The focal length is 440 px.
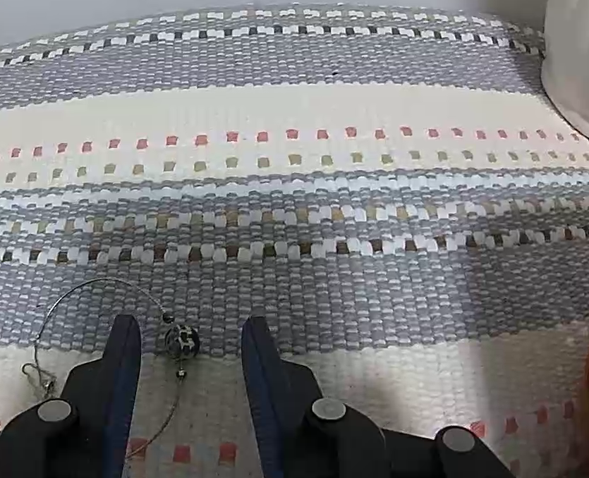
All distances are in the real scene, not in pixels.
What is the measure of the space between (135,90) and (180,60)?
1.13 inches

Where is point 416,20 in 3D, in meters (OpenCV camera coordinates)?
(0.076, -0.122, 0.221)

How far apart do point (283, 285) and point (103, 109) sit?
0.394ft

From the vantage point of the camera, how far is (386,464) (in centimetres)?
6.9

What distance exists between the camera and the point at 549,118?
0.198 m

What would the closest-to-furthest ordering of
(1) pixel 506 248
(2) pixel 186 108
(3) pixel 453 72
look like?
1. (1) pixel 506 248
2. (2) pixel 186 108
3. (3) pixel 453 72

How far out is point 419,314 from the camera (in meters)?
0.140

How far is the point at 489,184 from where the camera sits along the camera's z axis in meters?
0.172

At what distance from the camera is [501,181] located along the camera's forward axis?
173 mm

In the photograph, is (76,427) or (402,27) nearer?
(76,427)

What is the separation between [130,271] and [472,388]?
123mm

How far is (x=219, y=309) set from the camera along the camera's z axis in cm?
13.8

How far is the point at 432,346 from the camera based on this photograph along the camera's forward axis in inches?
5.27

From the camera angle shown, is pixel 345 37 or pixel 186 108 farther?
pixel 345 37

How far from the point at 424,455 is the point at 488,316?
7.6 centimetres

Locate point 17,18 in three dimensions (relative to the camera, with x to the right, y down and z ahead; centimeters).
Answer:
(-16.9, -14.3, 20.9)

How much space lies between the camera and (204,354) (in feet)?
0.424

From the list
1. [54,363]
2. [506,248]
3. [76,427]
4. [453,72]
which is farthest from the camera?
[453,72]

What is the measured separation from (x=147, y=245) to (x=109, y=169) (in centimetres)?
4.3

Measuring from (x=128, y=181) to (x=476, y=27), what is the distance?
0.707 feet

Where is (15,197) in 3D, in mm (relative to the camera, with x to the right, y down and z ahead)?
(-119, -17, 158)

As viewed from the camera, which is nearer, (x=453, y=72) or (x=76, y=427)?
(x=76, y=427)

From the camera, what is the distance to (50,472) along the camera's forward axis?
0.058m
